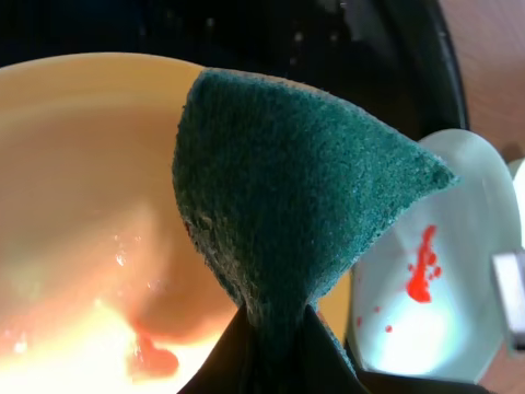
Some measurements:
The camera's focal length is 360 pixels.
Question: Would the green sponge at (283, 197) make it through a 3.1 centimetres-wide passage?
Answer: Nope

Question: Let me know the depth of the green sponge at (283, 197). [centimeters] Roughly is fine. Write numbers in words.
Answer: Eight centimetres

